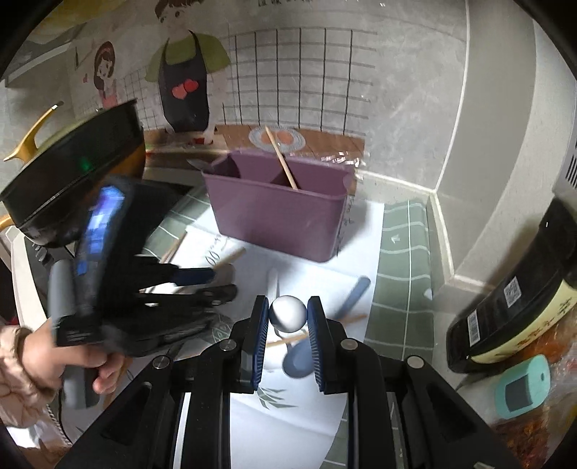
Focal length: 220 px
Let's figure out how wide the purple utensil holder is.
[1] 25.6 cm
[2] 11.8 cm
Answer: [2]
Give the depth of the purple utensil holder relative to the camera.
[1] 55.2 cm
[2] 112.9 cm
[3] 13.2 cm
[4] 27.0 cm
Answer: [4]
When you look at this photo, can you tell me which of the two, the wooden chopstick at (x=289, y=173) or the blue spoon, is positioned farther away from the camera that took it?
[1] the wooden chopstick
[2] the blue spoon
Answer: [1]
how far is the purple utensil holder at (x=257, y=207) from the blue spoon at (x=297, y=363) in real life
[1] 3.7 cm
[2] 10.9 cm
[3] 6.4 cm
[4] 18.6 cm
Answer: [4]
